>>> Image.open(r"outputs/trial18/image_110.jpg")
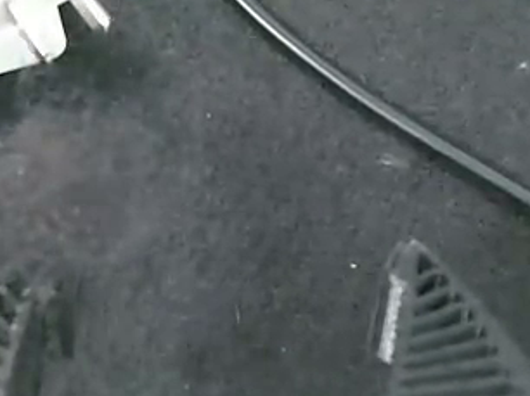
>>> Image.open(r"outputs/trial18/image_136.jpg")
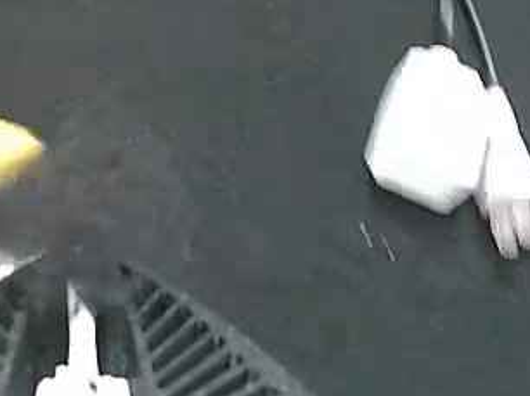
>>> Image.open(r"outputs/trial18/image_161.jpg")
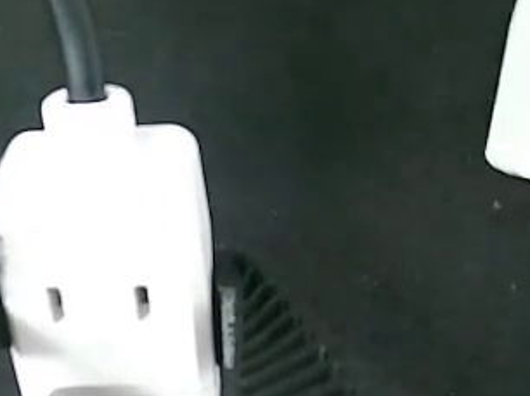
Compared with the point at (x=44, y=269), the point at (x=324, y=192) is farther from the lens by 75 millimetres.
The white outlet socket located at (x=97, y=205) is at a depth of 111 millimetres.
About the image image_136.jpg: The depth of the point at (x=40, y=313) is 111 millimetres.
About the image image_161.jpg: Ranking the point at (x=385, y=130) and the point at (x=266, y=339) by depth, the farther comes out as the point at (x=385, y=130).
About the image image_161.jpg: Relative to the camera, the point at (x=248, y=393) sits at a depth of 102 millimetres.
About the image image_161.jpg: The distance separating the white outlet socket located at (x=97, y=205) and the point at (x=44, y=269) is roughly 13 millimetres.
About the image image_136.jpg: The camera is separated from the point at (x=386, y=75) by 292 millimetres.
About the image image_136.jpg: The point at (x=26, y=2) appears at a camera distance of 260 millimetres.
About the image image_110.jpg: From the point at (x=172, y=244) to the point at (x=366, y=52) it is 61 millimetres.
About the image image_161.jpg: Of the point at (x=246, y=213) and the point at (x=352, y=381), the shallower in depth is the point at (x=352, y=381).
